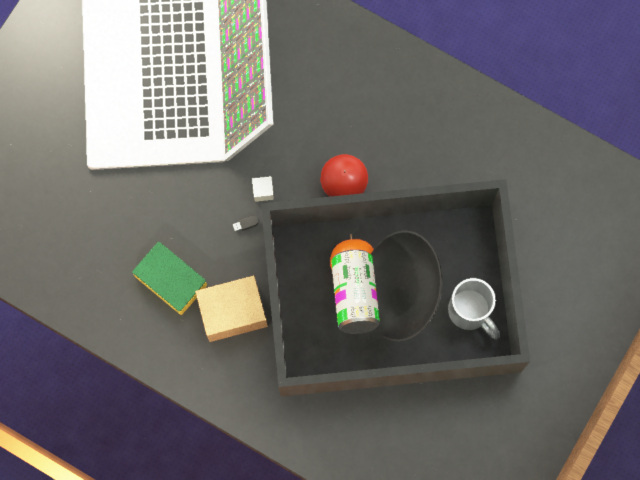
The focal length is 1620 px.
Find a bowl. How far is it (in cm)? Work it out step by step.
Pixel: (406, 284)
Edge pixels: (405, 231), (409, 338)
Span in pixels = sqrt((409 - 405)**2 + (338 - 231)**2) = 107 px
True span ~ 17.2 cm
Depth = focal length * true span / span in pixels = 1620 * 17.2 / 107 = 260.4 cm
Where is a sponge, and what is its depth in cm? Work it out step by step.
Pixel: (169, 278)
Edge pixels: (145, 257), (194, 298)
Span in pixels = sqrt((194 - 145)**2 + (298 - 257)**2) = 64 px
True span ~ 10.7 cm
Depth = focal length * true span / span in pixels = 1620 * 10.7 / 64 = 270.8 cm
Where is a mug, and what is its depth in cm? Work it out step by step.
Pixel: (473, 306)
Edge pixels: (468, 279), (474, 328)
Span in pixels = sqrt((474 - 468)**2 + (328 - 279)**2) = 49 px
True span ~ 8.1 cm
Depth = focal length * true span / span in pixels = 1620 * 8.1 / 49 = 267.8 cm
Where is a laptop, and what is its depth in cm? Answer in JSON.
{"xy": [174, 80], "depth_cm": 278.0}
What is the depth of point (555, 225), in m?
2.734
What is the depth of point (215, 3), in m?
2.811
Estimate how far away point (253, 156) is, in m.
2.763
